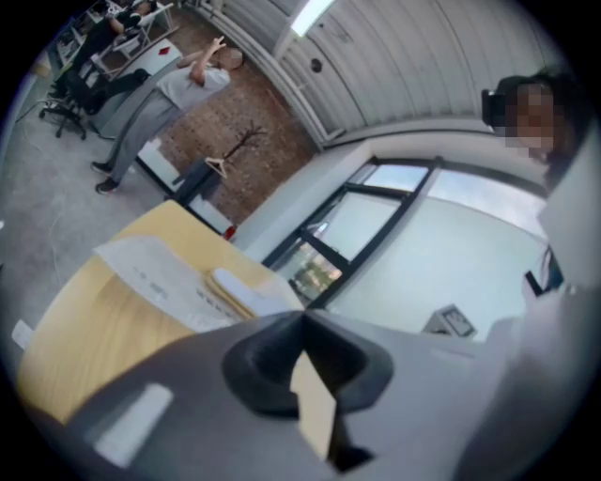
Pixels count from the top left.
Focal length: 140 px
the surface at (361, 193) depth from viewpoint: 1.5m.
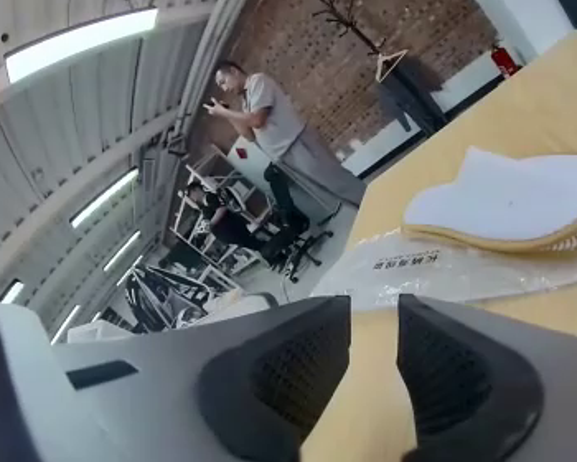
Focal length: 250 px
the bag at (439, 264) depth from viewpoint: 0.2m.
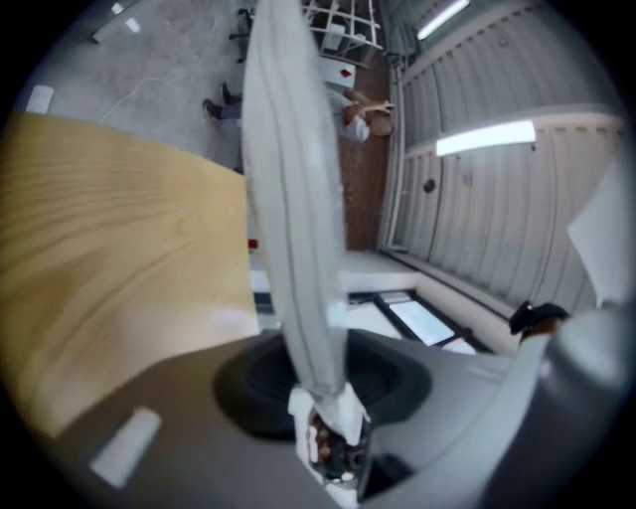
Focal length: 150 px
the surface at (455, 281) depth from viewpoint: 1.4m.
